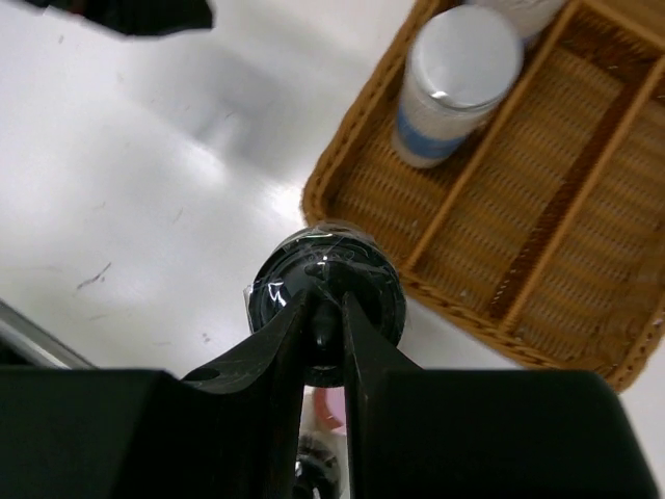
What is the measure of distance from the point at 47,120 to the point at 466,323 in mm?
436

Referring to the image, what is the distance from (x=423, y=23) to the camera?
323mm

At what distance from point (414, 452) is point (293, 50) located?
0.415 meters

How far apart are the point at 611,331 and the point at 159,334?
404 millimetres

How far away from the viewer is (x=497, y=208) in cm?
36.9

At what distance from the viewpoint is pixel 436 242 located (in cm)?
37.0

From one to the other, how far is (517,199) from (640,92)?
12.1 cm

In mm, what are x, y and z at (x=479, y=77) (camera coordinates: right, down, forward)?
(76, -93, 222)

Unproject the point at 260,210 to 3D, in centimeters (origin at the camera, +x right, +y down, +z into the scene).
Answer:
(-7.7, -3.4, 38.6)

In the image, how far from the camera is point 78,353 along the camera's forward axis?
0.390 metres

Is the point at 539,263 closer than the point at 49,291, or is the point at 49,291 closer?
the point at 539,263

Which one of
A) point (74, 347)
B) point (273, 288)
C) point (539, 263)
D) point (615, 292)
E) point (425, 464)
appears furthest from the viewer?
point (74, 347)

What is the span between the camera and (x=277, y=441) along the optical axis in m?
0.079

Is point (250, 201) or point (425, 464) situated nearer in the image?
point (425, 464)

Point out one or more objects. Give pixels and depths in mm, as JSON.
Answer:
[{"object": "wicker tray", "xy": [540, 260], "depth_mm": 312}, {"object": "pink-capped bottle", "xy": [325, 411], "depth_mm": 273}]

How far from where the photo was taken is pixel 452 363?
14.72 inches

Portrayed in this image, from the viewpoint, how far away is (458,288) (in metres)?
0.367

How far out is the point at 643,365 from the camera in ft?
1.005
